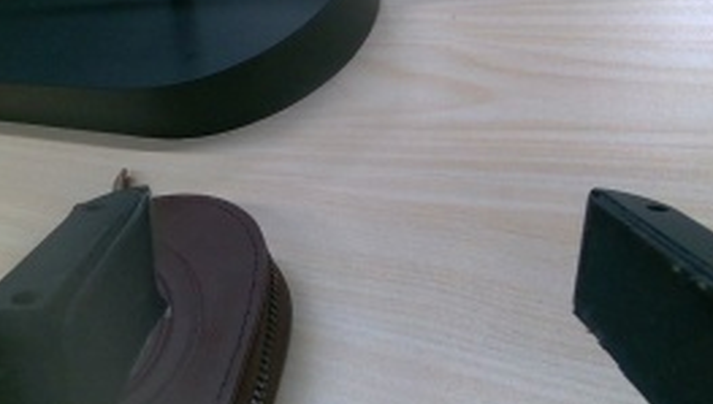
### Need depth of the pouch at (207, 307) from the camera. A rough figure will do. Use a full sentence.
Along the camera's viewing axis, the pouch at (207, 307) is 16 centimetres out.

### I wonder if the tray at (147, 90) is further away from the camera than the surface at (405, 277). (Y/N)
Y

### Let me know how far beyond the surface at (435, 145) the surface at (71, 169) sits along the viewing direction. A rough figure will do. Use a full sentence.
Along the viewing axis, the surface at (71, 169) lies beyond the surface at (435, 145) by 4 centimetres.

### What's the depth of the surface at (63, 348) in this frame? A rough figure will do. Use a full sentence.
The camera sees the surface at (63, 348) at a depth of 7 centimetres.

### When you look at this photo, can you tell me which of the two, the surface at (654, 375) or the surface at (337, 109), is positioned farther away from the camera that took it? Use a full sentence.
Between the surface at (654, 375) and the surface at (337, 109), the object deeper in the scene is the surface at (337, 109).

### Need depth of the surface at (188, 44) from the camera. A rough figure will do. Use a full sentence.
From the look of it, the surface at (188, 44) is 28 centimetres from the camera.

